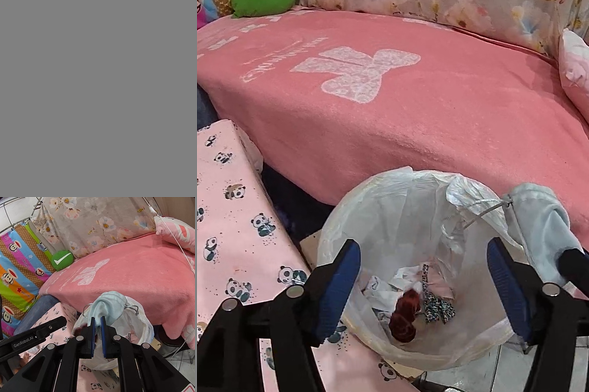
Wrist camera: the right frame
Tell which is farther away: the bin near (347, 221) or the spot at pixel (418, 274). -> The spot at pixel (418, 274)
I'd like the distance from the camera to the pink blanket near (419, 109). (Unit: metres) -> About 0.385m
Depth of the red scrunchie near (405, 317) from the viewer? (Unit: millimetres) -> About 383mm
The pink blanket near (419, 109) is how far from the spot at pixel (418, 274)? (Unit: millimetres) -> About 306mm
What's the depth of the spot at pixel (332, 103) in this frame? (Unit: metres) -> About 0.372m
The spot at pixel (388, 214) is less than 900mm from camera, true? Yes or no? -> Yes
